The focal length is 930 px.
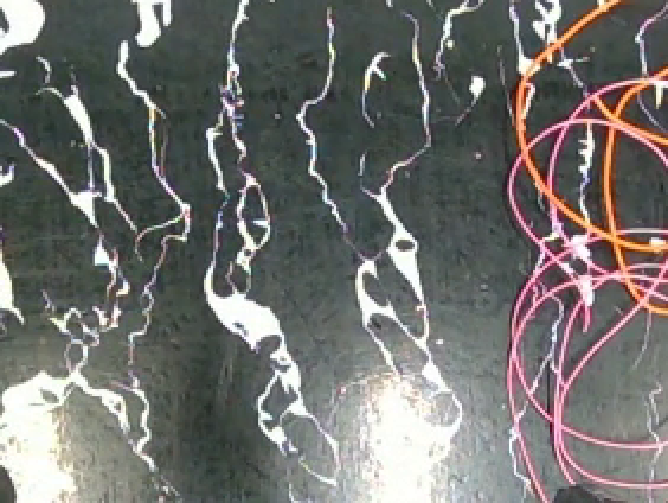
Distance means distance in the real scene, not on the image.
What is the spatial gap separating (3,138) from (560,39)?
20.8cm

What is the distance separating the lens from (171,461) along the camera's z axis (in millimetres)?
321

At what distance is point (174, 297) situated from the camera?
0.330 meters

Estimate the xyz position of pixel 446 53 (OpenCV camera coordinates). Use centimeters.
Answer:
(4.1, -7.2, 35.7)

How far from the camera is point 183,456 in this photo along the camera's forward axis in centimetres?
32.2

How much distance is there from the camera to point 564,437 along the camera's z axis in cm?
34.1

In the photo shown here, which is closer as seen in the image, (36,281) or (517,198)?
(36,281)

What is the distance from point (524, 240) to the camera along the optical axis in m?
0.350

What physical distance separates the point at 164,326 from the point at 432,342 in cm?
9.7

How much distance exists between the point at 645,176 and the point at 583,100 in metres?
0.037

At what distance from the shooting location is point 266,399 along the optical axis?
329 mm

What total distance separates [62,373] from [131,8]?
0.437ft

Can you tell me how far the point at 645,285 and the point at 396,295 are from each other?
95mm

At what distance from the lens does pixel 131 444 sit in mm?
320

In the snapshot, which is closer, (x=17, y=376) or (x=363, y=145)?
(x=17, y=376)

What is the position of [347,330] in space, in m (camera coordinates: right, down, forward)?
(0.005, 0.029, 0.336)

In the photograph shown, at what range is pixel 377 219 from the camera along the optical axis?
344 millimetres

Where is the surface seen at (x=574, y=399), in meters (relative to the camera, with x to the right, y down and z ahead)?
(0.090, 0.056, 0.343)

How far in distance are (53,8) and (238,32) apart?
6.6 centimetres

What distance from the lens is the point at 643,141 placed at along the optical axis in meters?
0.361

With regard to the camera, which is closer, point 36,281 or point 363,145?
point 36,281
